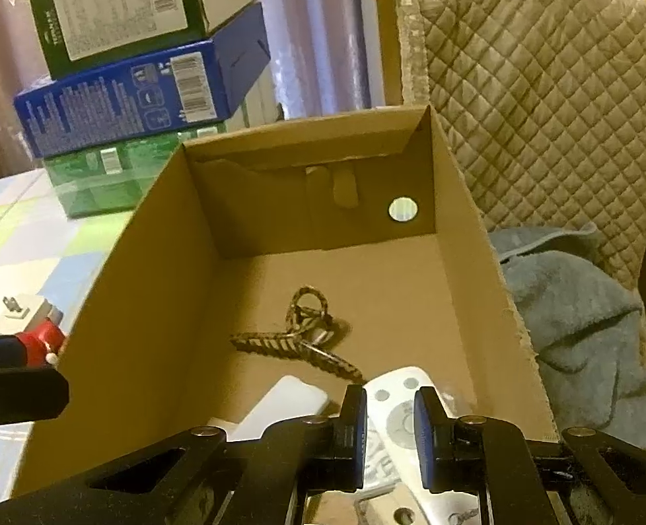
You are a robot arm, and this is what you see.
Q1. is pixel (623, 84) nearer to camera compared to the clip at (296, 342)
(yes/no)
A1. No

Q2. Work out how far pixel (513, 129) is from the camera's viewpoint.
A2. Its depth is about 64.0 cm.

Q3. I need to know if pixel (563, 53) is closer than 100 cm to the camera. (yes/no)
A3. Yes

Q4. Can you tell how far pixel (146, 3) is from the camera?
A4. It's 43.0 cm away.

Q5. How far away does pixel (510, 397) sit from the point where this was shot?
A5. Roughly 20.1 cm.

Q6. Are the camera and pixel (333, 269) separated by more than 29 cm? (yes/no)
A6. Yes

